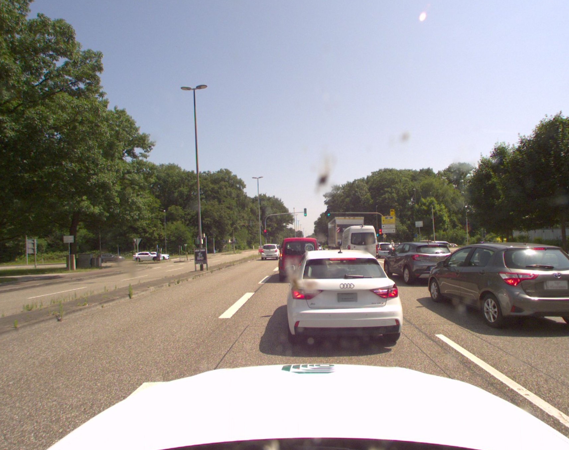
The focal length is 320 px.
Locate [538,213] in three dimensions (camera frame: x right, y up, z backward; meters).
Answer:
(14.72, 0.63, -17.80)

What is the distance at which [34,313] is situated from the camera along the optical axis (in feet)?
23.5

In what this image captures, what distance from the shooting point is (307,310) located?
4.45 meters

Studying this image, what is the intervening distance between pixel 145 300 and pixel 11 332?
3.61 meters

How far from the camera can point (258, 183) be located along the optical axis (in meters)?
43.4

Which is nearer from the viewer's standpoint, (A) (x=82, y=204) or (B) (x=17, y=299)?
(B) (x=17, y=299)

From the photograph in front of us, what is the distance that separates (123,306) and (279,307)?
3.98 meters

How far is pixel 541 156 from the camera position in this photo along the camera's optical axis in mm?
17128

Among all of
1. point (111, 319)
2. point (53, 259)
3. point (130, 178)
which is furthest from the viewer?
point (53, 259)

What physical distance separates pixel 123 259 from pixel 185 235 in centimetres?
1931

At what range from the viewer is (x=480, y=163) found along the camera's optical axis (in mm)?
23940

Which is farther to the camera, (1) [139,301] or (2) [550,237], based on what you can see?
(2) [550,237]

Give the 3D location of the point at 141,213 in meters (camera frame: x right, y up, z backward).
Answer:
(-16.39, 1.22, -38.55)

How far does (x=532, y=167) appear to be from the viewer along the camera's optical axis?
17182 millimetres

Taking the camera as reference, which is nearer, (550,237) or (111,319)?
(111,319)

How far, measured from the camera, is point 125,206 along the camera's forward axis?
35969mm

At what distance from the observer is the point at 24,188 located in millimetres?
21843

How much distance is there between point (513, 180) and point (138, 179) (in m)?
34.9

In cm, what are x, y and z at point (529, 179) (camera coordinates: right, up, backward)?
(1386, 253, -1753)

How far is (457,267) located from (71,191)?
2174 centimetres

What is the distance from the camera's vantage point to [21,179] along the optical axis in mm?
18389

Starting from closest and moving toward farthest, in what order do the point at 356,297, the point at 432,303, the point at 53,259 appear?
the point at 356,297
the point at 432,303
the point at 53,259

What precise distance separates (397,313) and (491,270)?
2447mm
